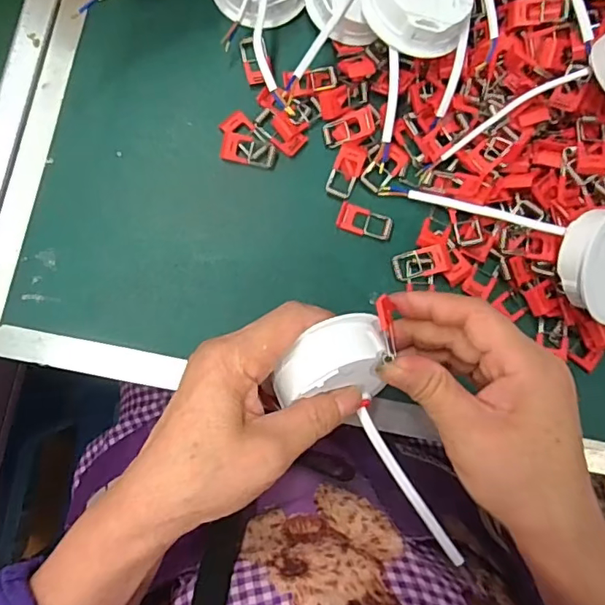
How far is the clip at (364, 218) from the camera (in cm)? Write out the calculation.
Endpoints: (338, 213), (392, 233)
Real size ≈ 3.8 cm
Apparent size = √((392 − 338)² + (233 − 213)²) = 58 px
Focal length ≈ 520 px
Distance from the camera = focal length × real size ÷ apparent size = 520 × 3.8 ÷ 58 = 34.1 cm
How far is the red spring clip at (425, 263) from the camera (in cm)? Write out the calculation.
Endpoints: (392, 270), (450, 256)
Real size ≈ 3.9 cm
Apparent size = √((450 − 392)² + (270 − 256)²) = 60 px
Distance from the camera = focal length × real size ÷ apparent size = 520 × 3.9 ÷ 60 = 33.8 cm
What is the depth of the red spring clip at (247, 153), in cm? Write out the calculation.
Endpoints: (220, 145), (277, 155)
Real size ≈ 3.9 cm
Apparent size = √((277 − 220)² + (155 − 145)²) = 58 px
Distance from the camera = focal length × real size ÷ apparent size = 520 × 3.9 ÷ 58 = 35.0 cm
